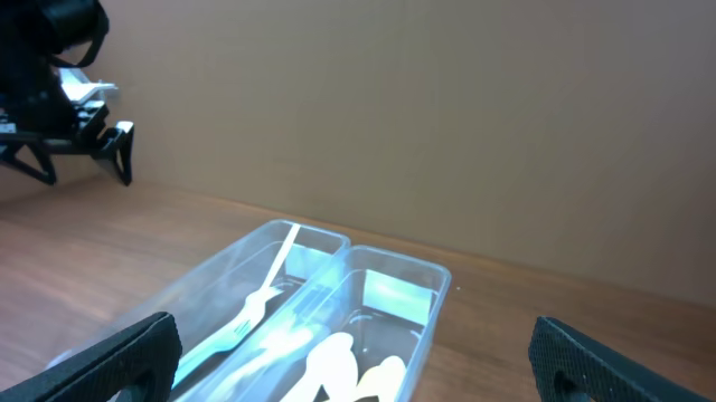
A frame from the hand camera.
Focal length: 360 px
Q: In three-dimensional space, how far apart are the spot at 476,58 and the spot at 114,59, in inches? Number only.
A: 30.7
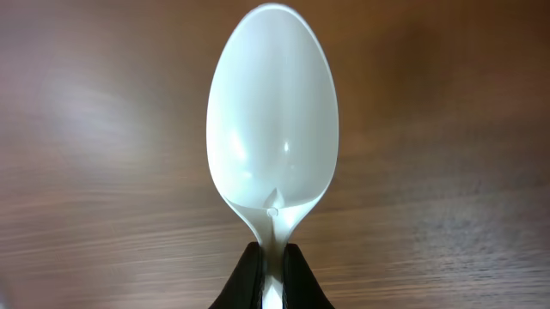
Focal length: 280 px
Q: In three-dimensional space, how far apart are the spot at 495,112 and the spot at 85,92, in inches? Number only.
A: 8.1
